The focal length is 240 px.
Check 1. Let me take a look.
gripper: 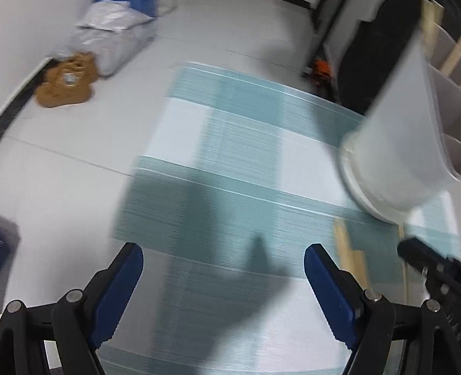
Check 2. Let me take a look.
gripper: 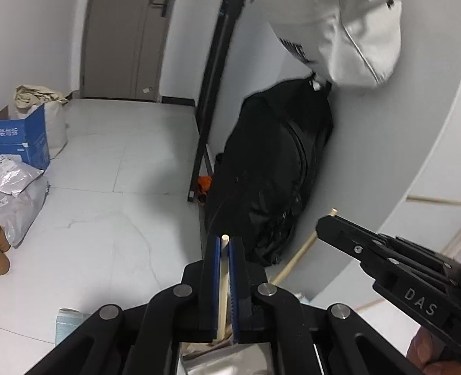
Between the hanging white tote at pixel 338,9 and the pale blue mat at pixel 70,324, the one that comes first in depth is the hanging white tote.
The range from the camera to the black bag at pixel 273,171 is 399 mm.
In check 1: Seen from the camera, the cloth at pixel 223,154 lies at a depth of 200 mm.
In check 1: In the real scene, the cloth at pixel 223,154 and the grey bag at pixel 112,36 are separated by 909 mm, point to point.
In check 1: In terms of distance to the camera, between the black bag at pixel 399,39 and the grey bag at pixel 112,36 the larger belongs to the grey bag.
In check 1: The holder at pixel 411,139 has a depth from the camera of 132 mm.
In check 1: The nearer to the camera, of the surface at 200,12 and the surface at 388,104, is the surface at 388,104.
